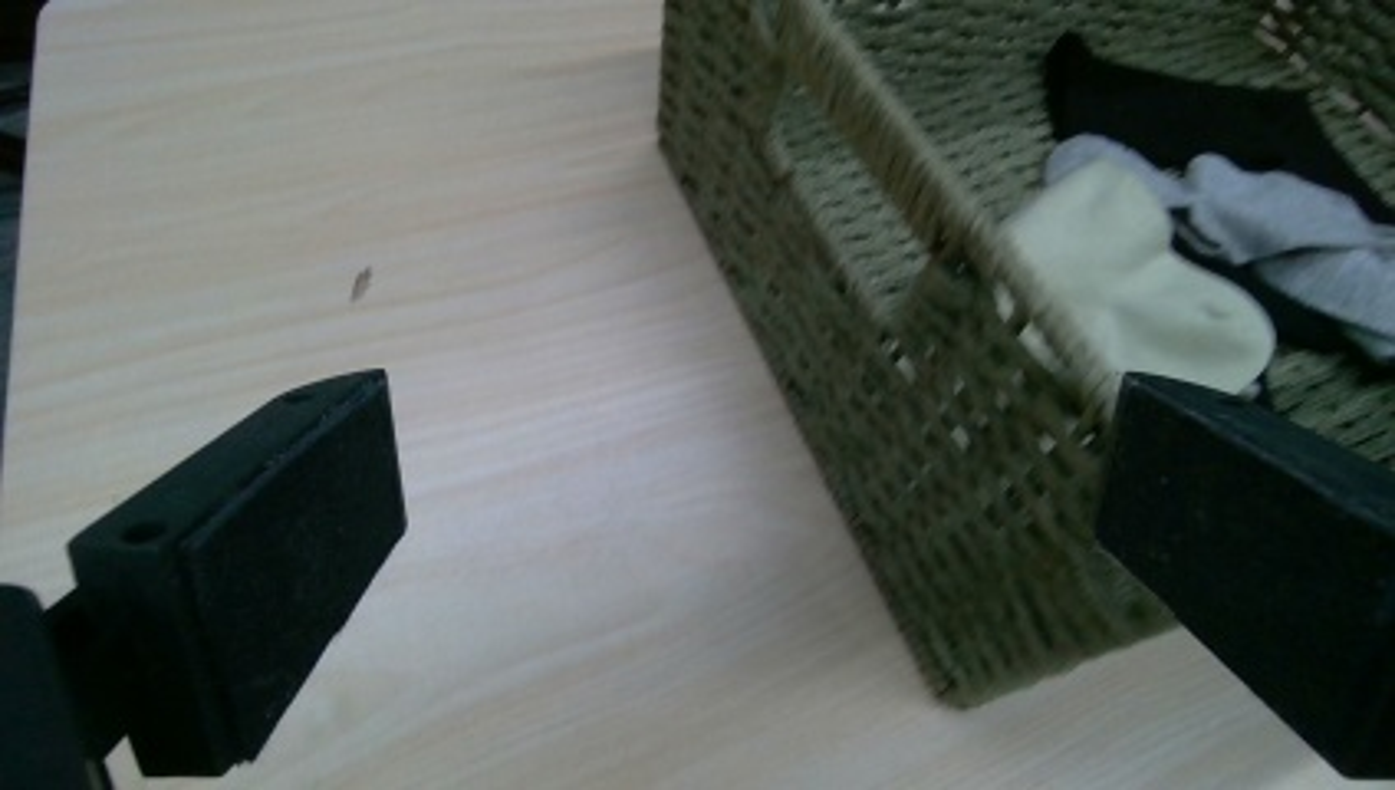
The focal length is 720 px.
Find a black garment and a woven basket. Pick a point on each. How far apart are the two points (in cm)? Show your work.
Black garment: at (1179, 120), depth ≈ 35.9 cm
Woven basket: at (853, 133), depth ≈ 17.8 cm
Gap across the image ≈ 21.9 cm
Depth gap = 35.9 - 17.8 = 18.1 cm
Total distance = √(gap across the image² + depth gap²) = √(21.9² + 18.1²) = 28.4 cm
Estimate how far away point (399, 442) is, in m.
0.236
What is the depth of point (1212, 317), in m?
0.242
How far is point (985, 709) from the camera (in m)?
0.212
